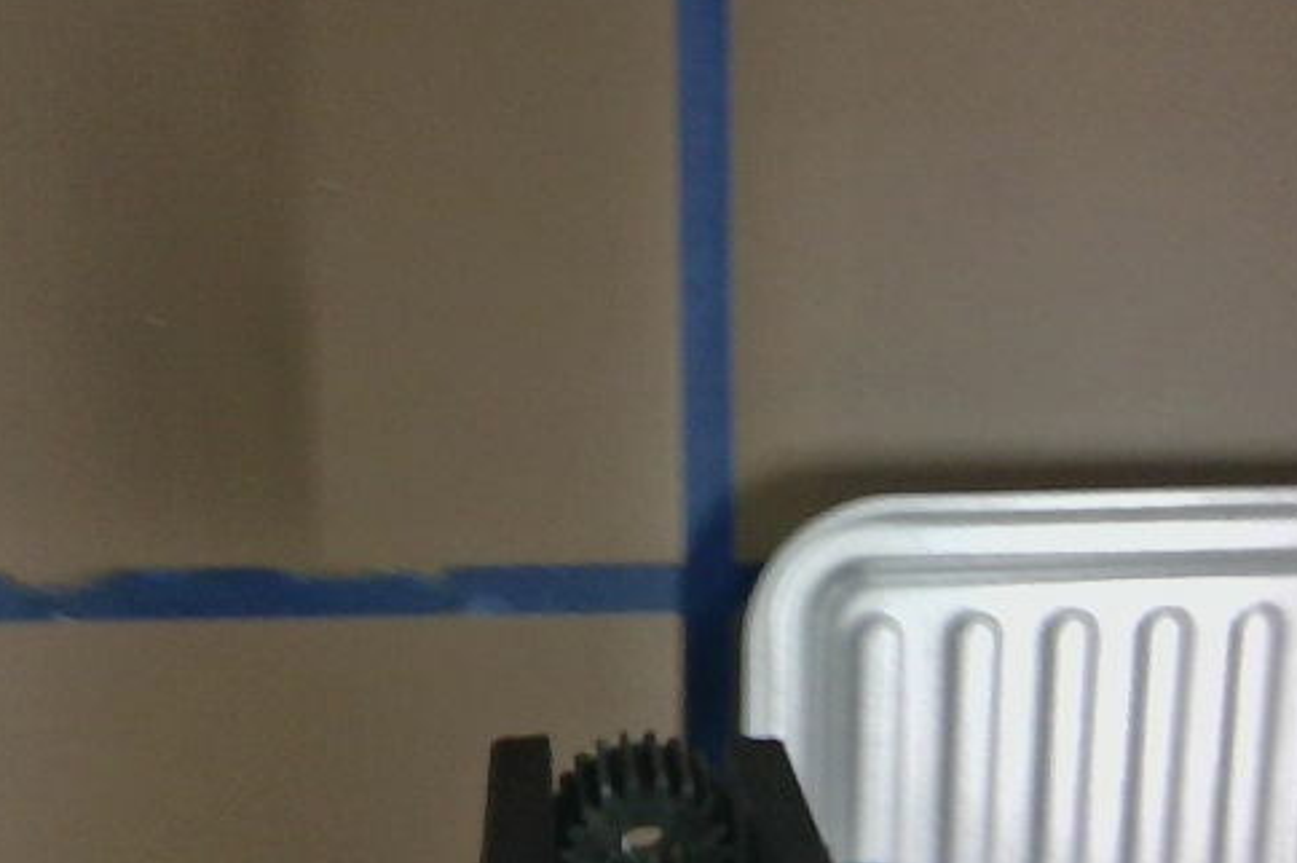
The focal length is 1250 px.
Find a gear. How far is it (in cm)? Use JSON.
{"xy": [644, 826], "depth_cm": 13.7}
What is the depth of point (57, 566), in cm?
23.3
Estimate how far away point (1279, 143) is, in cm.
24.3
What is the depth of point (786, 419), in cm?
24.2
